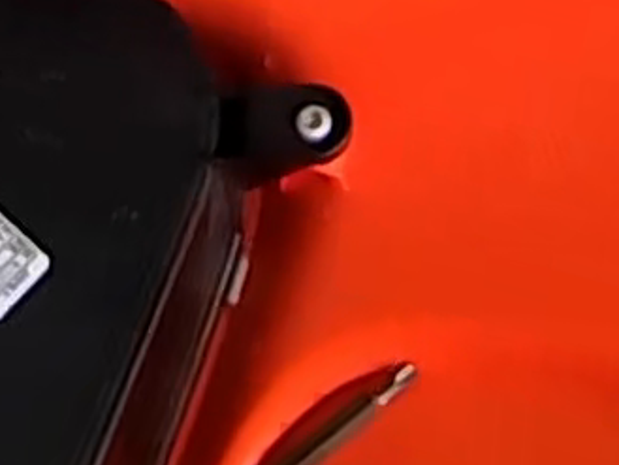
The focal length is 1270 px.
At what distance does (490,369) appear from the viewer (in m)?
0.27

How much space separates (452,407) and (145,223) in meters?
0.08

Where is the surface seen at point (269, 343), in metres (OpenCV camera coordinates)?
(-0.009, 0.025, 0.291)

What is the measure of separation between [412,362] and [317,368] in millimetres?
22

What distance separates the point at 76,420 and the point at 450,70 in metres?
0.10

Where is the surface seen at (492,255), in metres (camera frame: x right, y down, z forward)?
(0.038, 0.005, 0.267)

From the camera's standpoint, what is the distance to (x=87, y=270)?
0.25m

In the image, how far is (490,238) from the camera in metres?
0.27

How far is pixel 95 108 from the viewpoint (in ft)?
0.85

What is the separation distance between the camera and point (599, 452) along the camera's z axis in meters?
0.26

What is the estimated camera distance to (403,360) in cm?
27.9

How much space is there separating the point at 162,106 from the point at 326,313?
61 millimetres

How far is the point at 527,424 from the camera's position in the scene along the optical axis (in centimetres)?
26.5

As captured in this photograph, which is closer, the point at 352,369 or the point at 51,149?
the point at 51,149

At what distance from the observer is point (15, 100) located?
26.0 centimetres

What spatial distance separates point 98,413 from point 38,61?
0.07 meters

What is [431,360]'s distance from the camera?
27.6 centimetres

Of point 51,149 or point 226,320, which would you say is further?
point 226,320

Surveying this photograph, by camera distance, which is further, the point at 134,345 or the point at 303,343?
the point at 303,343

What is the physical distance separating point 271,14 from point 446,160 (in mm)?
51

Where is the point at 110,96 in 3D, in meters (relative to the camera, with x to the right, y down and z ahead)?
(-0.041, -0.028, 0.260)
